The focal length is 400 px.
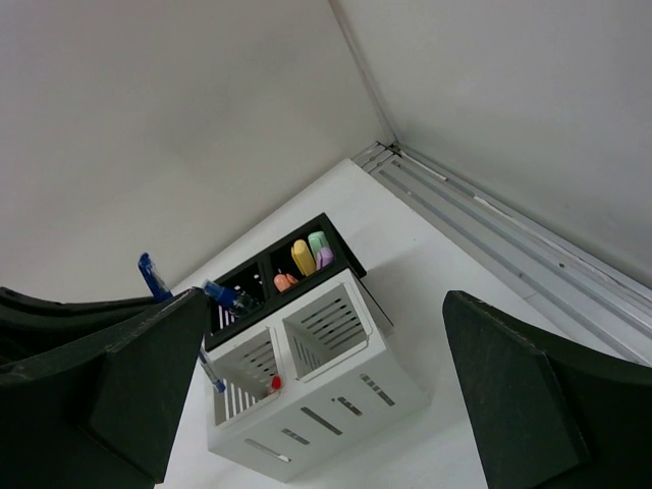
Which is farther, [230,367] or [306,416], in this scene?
[230,367]

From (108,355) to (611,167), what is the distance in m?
0.44

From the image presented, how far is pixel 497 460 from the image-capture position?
103 millimetres

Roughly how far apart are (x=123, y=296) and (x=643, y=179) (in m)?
0.80

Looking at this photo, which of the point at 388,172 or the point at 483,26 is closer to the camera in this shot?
the point at 483,26

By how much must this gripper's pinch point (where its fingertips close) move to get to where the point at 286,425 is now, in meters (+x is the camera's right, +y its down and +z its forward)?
(-0.033, 0.146, 0.215)

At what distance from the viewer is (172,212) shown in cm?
72.2

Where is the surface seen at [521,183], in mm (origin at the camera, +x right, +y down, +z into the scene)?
(262, -78, 526)

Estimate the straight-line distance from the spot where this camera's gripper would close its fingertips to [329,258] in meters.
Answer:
0.30

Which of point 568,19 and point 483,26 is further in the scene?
point 483,26

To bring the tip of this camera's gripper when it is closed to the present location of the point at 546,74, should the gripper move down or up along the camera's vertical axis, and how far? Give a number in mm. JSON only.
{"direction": "up", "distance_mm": 176}

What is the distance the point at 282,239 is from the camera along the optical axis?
19.77 inches

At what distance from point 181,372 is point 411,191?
1.929ft

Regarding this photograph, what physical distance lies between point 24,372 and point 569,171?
485 millimetres

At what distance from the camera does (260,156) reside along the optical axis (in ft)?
2.40

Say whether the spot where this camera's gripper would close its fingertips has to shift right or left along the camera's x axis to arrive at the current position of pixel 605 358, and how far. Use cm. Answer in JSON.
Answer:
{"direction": "right", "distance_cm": 5.8}

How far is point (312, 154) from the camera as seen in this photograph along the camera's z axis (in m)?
0.77

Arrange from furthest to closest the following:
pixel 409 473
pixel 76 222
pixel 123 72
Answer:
pixel 76 222 → pixel 123 72 → pixel 409 473

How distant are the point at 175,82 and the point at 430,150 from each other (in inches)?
17.26

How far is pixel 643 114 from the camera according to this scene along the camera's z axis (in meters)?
0.31

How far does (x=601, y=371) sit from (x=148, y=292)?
0.82 m

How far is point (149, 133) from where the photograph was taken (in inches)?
25.12

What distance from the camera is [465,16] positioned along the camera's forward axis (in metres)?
0.41

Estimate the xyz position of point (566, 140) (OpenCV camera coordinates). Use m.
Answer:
(0.245, -0.103, 0.398)

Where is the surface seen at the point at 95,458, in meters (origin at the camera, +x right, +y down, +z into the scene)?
(-0.046, 0.044, 0.081)

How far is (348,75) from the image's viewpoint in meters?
0.72

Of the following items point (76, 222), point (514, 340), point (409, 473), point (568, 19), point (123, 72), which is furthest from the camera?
point (76, 222)
